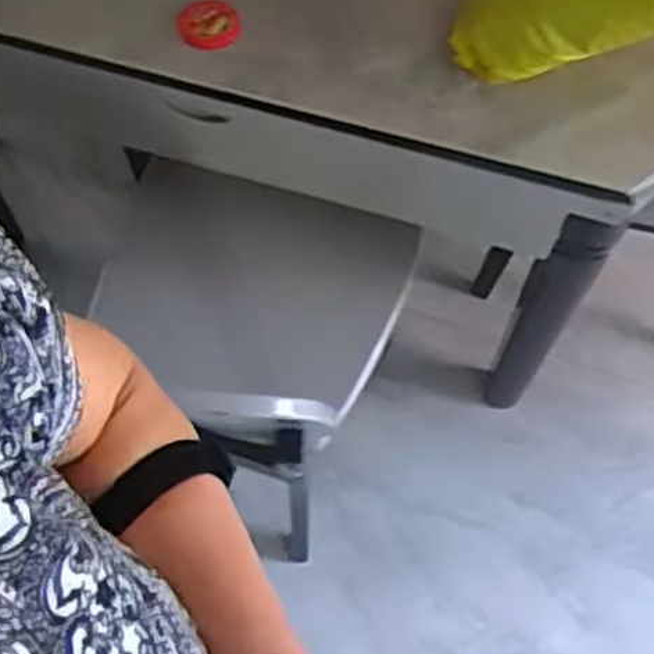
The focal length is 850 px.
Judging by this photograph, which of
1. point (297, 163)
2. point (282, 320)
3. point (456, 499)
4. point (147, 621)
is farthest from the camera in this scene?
point (456, 499)

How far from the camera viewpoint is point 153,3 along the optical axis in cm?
110.2

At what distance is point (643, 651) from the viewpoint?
1401 mm

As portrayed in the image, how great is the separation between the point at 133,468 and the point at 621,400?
4.390 feet

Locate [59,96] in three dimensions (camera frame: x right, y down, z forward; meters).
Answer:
(-0.340, -0.294, 1.059)

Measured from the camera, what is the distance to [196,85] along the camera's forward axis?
957mm

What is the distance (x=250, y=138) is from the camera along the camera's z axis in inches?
40.07

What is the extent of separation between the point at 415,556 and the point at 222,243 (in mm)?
629

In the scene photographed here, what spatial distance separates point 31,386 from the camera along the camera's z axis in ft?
1.050

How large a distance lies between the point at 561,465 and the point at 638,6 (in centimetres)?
92.1

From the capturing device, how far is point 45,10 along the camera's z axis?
1095 millimetres

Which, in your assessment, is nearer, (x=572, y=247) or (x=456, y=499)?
(x=572, y=247)

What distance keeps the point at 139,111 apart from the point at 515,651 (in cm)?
101.3

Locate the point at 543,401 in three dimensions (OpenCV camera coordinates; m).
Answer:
(0.404, 0.137, 1.584)

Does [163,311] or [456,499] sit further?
[456,499]

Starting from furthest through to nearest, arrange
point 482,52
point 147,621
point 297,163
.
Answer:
point 297,163 > point 482,52 > point 147,621

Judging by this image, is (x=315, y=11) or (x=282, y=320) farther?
(x=282, y=320)

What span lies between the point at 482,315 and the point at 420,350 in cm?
16.6

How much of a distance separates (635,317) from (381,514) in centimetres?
59.6

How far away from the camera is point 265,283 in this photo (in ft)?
3.932

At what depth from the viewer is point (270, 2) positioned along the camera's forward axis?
105.8 centimetres

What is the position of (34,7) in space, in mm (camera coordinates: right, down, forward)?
(-390, -426, 1099)

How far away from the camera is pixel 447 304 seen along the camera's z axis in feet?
5.466
